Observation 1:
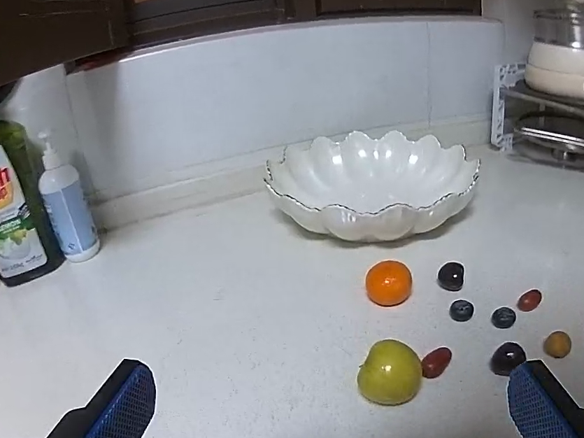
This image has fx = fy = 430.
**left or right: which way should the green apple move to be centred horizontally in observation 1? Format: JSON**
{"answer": "left"}

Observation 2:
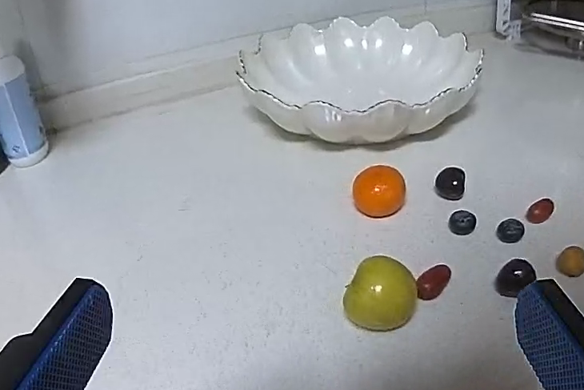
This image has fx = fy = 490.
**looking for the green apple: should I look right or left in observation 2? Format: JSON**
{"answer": "right"}

